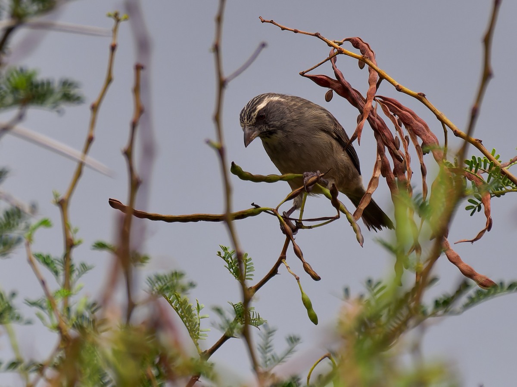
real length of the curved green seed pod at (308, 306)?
About 0.030 metres.
